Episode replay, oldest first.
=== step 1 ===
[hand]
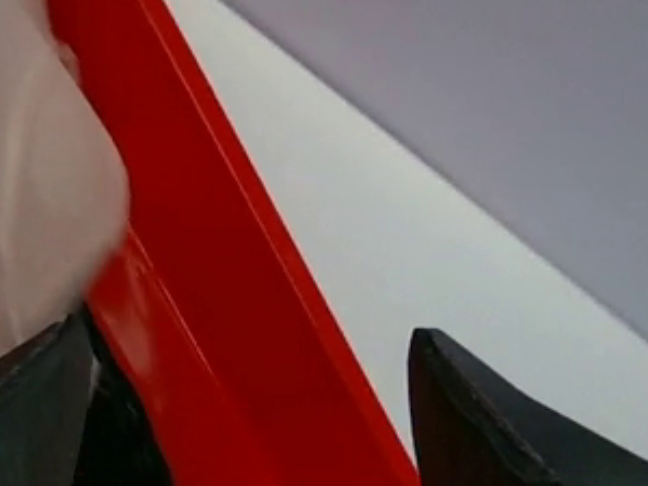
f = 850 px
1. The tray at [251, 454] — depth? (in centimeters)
Approx. 40.1 cm.
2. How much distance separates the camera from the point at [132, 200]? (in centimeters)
Approx. 38.5 cm.
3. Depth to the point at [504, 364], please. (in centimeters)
Approx. 55.5 cm.
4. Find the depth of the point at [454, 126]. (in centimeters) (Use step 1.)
Approx. 53.5 cm.
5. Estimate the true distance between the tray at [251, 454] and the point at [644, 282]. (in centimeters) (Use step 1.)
Approx. 36.9 cm.
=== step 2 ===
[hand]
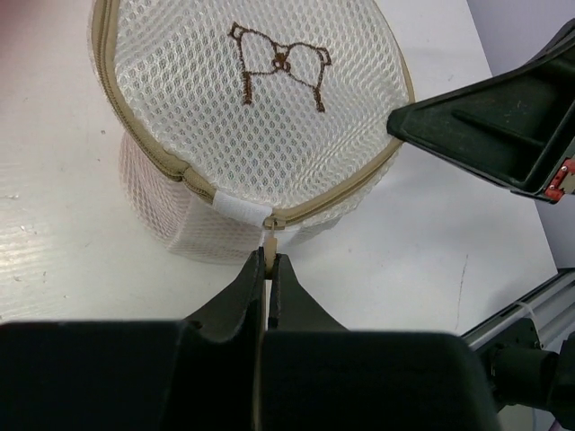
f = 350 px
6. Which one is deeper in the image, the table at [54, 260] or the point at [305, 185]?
The table at [54, 260].
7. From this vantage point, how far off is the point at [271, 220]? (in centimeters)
Approx. 14.8 cm.
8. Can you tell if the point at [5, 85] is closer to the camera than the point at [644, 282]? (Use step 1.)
Yes.
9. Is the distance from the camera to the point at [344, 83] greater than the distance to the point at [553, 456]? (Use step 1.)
Yes.
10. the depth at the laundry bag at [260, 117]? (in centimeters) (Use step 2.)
Approx. 15.8 cm.
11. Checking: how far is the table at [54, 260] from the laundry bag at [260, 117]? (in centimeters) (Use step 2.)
Approx. 18.2 cm.
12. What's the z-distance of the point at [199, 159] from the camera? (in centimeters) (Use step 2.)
Approx. 14.2 cm.
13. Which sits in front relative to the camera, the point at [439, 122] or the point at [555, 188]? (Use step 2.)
The point at [555, 188].
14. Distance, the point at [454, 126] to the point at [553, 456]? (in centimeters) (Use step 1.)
Approx. 45.9 cm.
